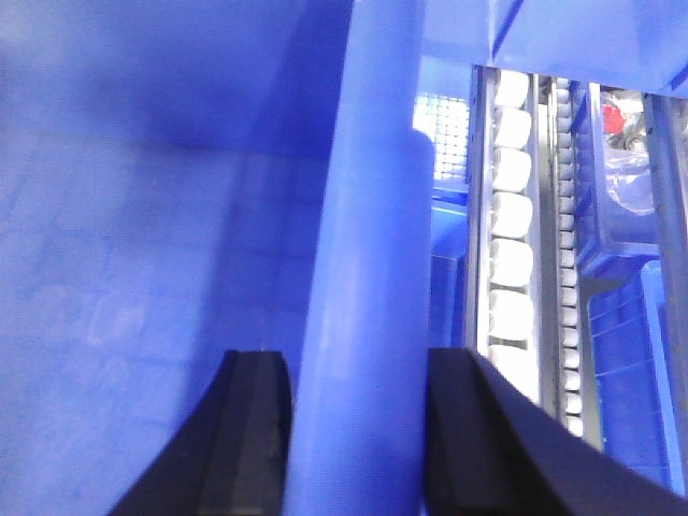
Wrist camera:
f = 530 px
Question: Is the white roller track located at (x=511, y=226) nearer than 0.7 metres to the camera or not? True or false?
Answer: True.

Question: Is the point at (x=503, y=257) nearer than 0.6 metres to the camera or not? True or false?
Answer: True.

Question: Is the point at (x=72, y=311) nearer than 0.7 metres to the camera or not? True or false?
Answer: True.

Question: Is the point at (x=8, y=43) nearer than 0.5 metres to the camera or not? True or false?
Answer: True.

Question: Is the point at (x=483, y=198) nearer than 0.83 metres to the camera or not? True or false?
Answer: True.

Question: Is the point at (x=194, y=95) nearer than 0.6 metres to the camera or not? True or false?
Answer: True.

